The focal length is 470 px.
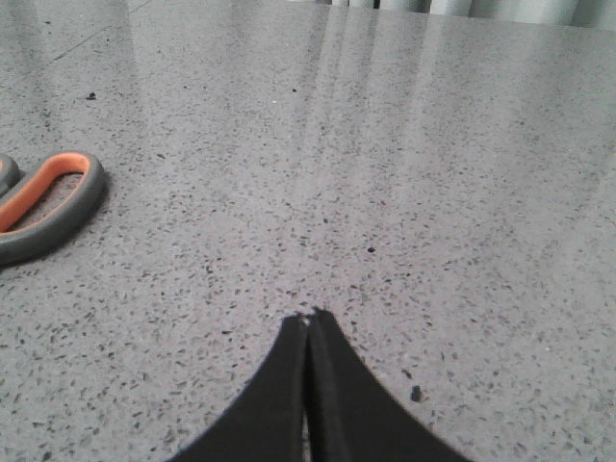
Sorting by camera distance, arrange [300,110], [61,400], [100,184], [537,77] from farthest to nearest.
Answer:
[537,77], [300,110], [100,184], [61,400]

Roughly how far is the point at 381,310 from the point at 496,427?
0.054m

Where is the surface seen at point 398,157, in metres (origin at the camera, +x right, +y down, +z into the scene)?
(0.051, -0.037, 0.273)

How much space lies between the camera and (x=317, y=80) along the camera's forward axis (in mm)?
359

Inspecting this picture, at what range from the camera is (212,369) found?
0.155m

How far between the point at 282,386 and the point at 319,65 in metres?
0.341

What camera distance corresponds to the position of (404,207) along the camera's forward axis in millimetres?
234

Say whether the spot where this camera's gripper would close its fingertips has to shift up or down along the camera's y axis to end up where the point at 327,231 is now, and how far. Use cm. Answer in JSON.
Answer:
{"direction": "up", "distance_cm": 2.7}

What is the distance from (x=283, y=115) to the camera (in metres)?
0.308

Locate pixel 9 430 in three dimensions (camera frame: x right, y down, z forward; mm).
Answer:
(-86, 60, 135)

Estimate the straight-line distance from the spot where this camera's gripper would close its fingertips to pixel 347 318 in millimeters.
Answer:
59

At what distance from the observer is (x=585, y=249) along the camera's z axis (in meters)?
0.216

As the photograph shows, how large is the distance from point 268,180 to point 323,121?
7.9 centimetres

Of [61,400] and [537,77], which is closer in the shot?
[61,400]

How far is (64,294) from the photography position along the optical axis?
0.176 meters

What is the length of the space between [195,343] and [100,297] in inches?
1.69

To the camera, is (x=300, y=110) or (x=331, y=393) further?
(x=300, y=110)

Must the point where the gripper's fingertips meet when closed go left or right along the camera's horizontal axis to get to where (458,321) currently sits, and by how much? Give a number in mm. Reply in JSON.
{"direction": "right", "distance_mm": 54}

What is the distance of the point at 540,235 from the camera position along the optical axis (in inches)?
8.77

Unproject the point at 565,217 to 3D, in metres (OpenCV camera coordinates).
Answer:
(0.126, -0.002, 0.236)

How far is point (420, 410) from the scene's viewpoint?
14.8cm

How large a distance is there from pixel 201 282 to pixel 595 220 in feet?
0.629

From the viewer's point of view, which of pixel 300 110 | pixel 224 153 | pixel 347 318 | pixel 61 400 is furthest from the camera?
pixel 300 110

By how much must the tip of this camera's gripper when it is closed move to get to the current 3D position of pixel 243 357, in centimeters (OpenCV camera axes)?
(-2.3, 1.4, 4.2)

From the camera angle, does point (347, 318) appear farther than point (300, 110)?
No

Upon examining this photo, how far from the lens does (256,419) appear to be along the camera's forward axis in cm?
7.1

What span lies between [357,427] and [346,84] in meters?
0.317
